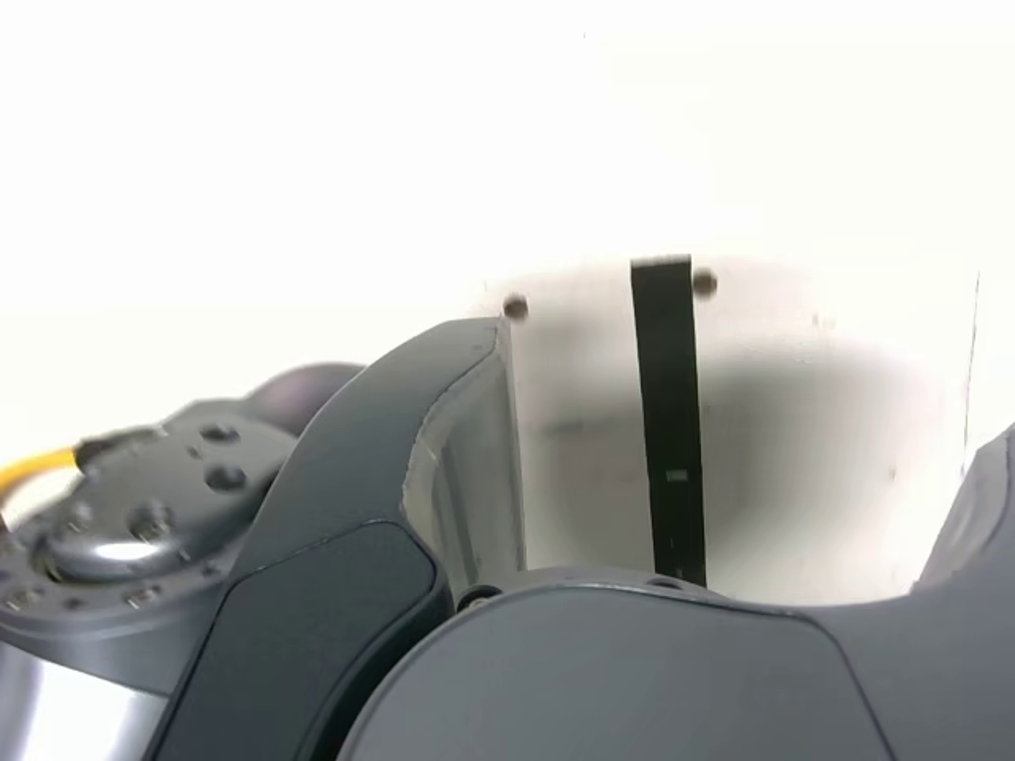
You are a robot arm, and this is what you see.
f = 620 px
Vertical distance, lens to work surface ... 8.5 in
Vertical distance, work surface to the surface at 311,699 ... 6.8 in
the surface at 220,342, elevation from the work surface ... 0.0 in
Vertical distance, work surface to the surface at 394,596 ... 6.4 in
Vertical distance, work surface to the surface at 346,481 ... 5.7 in
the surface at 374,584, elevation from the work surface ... 6.3 in
